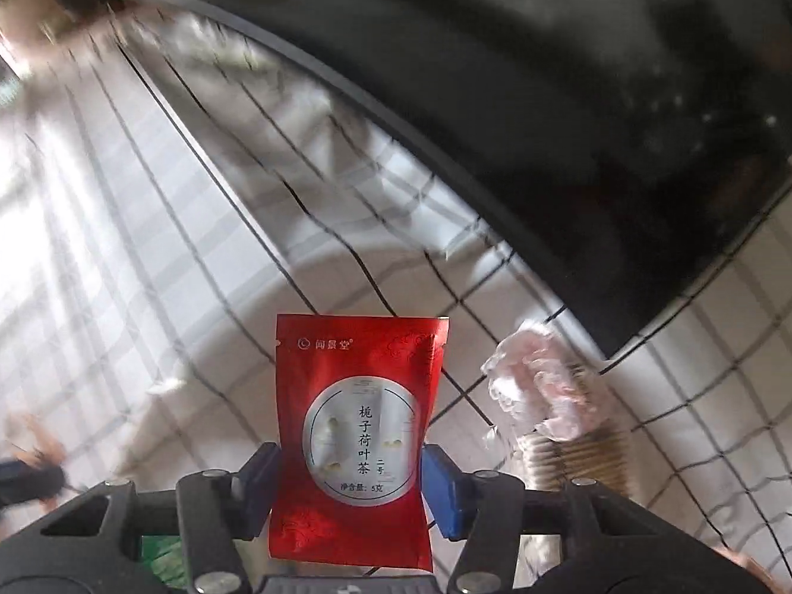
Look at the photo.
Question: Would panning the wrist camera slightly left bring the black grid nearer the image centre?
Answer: yes

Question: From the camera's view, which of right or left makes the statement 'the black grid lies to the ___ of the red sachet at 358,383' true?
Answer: left

